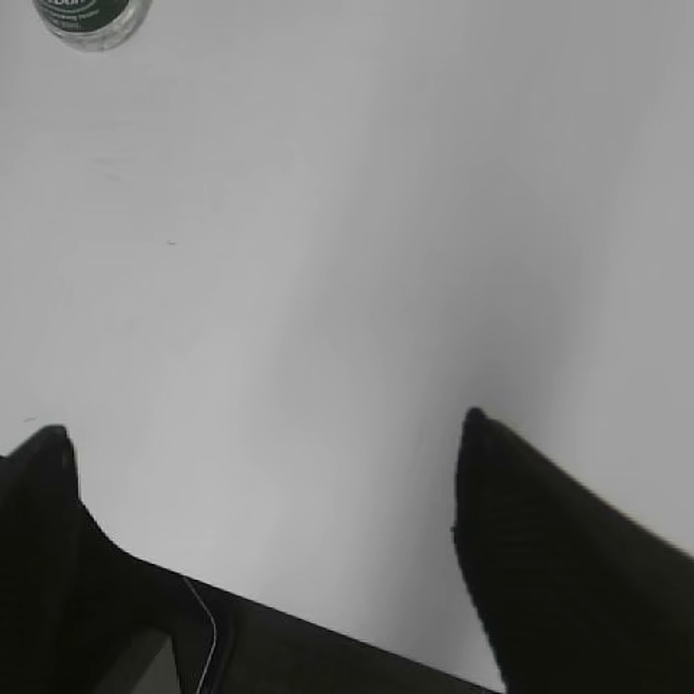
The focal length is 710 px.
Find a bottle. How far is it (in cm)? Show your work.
Pixel: (91, 22)
Edge pixels: (45, 26), (139, 26)
Apparent size = 139 - 45 = 94 px
Physical size ≈ 5.6 cm
Depth = focal length × physical size / apparent size = 710 × 5.6 / 94 = 42.3 cm
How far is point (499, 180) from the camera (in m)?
0.411
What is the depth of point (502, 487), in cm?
10.1
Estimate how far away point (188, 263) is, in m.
0.403
